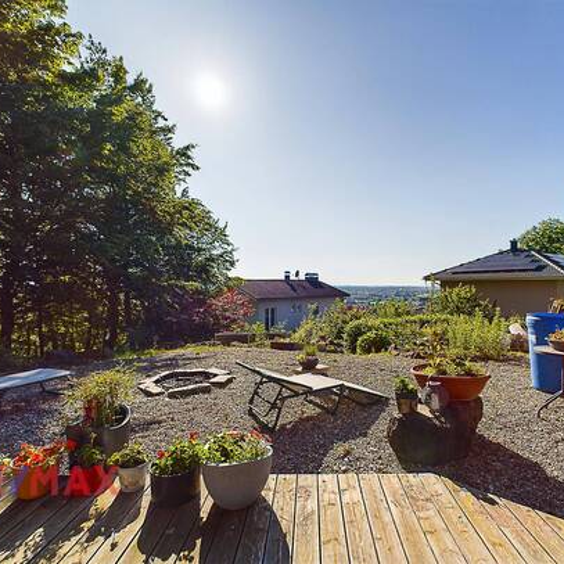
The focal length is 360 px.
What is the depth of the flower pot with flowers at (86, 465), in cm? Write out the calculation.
Opposite edges: (86, 443), (86, 497)
Actual size ≈ 34.5 cm
Size in the image = 497 - 443 = 54 px
Depth = focal length * actual size / size in the image = 360 * 34.5 / 54 = 230.0 cm
